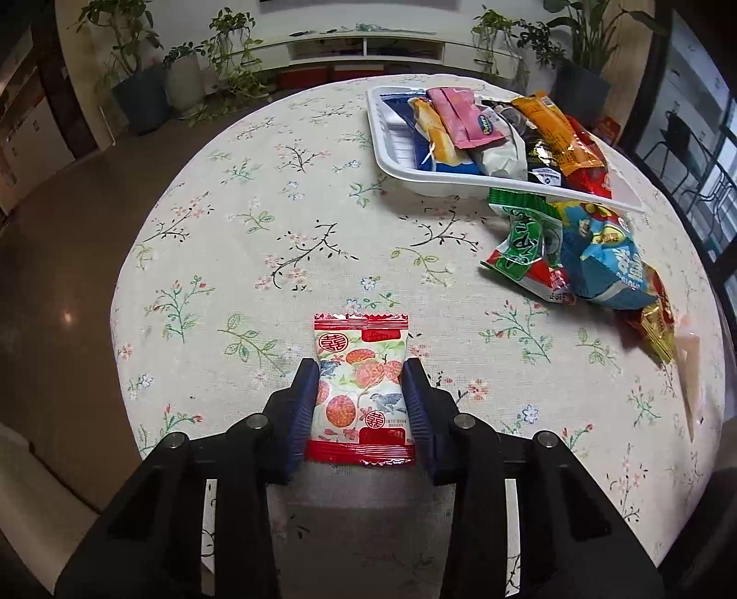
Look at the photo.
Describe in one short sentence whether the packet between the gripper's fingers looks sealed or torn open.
The packet looks sealed.
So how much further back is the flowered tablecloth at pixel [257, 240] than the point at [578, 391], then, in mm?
57
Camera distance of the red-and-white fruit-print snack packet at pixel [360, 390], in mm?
116
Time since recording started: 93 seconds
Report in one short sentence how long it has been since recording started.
It has been 93 seconds since recording started.
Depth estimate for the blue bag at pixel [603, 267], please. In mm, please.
106
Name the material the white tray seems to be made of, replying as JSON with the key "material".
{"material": "plastic"}
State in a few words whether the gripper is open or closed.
Partly open, around a packet
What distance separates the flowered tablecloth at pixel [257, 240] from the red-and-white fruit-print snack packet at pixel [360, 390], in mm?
114
